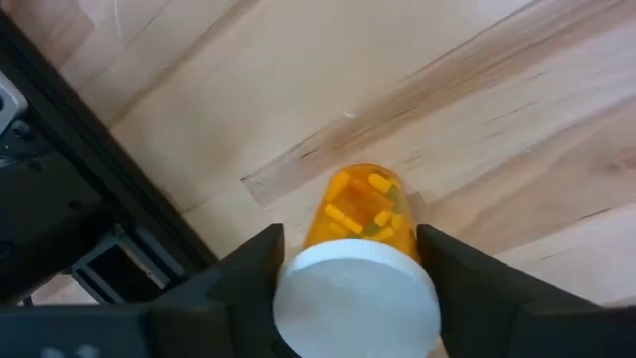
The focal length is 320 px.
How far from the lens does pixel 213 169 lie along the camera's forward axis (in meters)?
0.147

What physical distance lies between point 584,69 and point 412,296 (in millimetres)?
96

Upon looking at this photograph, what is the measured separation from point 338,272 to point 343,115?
2.65 inches

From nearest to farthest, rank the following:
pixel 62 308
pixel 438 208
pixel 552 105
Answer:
pixel 62 308 → pixel 552 105 → pixel 438 208

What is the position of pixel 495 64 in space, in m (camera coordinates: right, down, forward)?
(0.060, -0.040, 0.109)

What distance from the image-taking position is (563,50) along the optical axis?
0.341 feet

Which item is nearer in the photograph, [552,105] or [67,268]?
[552,105]

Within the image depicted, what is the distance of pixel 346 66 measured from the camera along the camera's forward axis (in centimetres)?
11.8

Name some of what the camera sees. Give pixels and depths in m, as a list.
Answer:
- white cap (358, 303): 0.081 m

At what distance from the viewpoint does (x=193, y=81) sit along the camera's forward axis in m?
0.130

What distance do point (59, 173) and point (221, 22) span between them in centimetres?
9.2

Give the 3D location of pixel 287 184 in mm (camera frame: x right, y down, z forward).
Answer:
(-15, 1, 143)

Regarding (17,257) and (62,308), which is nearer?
(62,308)

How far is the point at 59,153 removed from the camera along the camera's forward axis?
13.7cm

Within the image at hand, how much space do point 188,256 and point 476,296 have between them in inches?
4.91

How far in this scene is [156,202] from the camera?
14.8cm

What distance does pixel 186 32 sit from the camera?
4.83 inches

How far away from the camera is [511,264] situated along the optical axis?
0.139m
